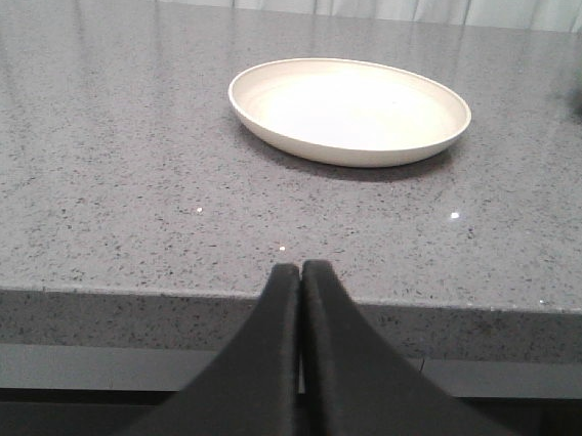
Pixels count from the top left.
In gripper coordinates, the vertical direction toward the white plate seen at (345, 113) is down.
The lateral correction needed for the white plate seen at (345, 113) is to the right.
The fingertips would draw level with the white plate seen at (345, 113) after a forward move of 33.2 cm.
